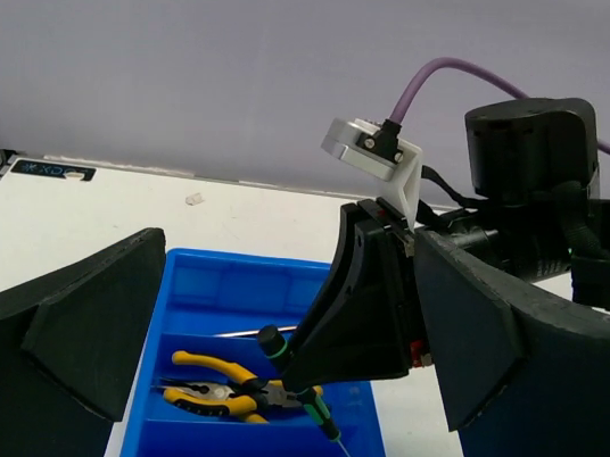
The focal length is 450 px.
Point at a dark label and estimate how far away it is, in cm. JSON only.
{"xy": [50, 171], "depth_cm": 65.5}
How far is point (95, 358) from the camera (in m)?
0.102
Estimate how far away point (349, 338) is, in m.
0.274
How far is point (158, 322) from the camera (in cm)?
39.9
